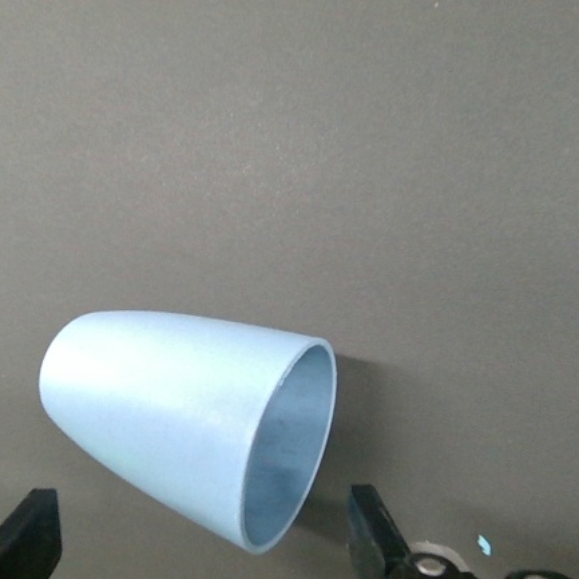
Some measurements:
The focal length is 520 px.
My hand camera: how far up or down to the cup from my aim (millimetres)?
Up by 35 millimetres

